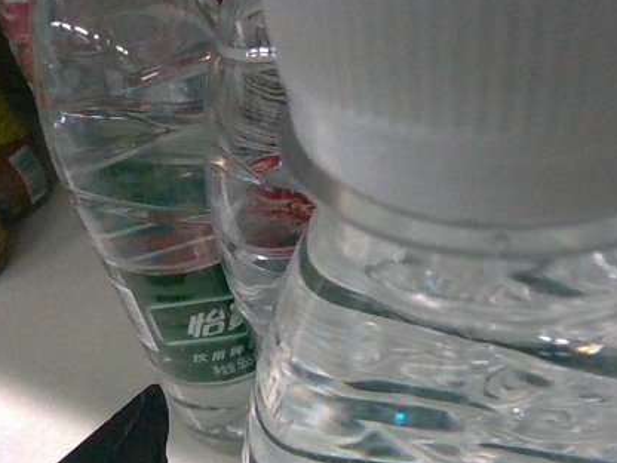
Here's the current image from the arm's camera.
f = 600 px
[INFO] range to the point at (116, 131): 15.4 cm
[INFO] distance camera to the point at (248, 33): 12.4 cm
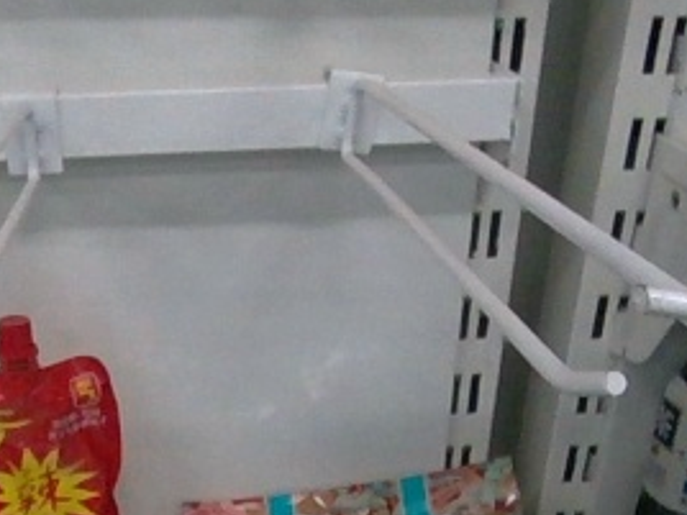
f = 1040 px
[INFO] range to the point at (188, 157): 51.1 cm
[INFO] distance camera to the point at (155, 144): 47.8 cm
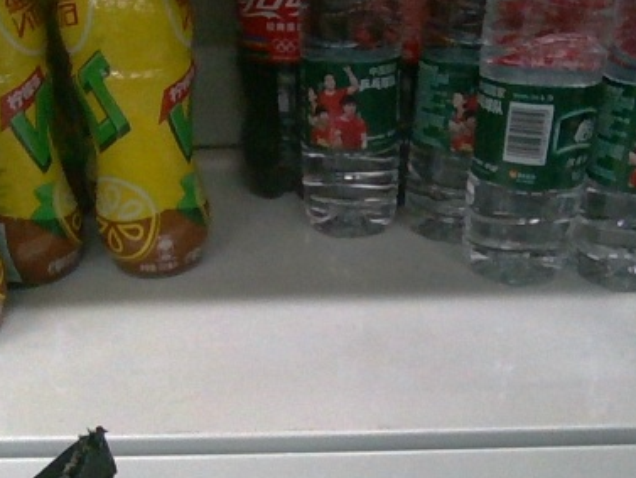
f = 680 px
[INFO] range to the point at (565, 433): 28.5 cm
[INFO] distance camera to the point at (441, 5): 40.1 cm
